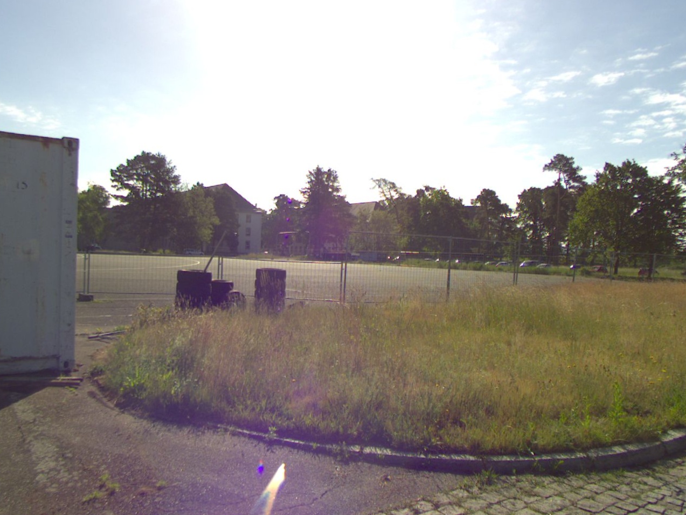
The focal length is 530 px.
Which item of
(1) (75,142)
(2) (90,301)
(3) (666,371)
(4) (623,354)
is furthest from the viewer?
(2) (90,301)

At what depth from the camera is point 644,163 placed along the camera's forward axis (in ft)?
188

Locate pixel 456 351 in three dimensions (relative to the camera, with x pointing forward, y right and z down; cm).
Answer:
(674, 136, 111)

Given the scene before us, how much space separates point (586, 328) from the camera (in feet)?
31.7

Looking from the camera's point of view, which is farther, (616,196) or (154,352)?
(616,196)

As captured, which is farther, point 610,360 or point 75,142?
point 610,360

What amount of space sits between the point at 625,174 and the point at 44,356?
200 ft

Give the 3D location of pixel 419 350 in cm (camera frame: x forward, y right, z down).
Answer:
(690, 95, 114)

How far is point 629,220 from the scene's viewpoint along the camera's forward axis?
200 ft

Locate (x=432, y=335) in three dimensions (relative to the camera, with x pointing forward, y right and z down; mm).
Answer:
(7805, 1247, 1075)

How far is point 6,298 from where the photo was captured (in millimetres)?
5431

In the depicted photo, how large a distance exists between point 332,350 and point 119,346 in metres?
2.74

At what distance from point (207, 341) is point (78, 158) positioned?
2496 mm

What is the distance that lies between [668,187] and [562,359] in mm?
54642

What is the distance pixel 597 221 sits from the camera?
58.5m

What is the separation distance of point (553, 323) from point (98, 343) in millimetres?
7722

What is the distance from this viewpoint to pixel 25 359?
558 centimetres

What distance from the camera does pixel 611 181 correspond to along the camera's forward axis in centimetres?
5923

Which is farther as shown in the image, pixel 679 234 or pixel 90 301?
pixel 679 234

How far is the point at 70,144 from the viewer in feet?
19.1

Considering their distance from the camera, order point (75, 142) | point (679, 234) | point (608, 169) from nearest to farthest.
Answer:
point (75, 142)
point (679, 234)
point (608, 169)

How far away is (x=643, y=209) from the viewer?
191ft

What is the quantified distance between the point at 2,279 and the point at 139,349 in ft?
5.37
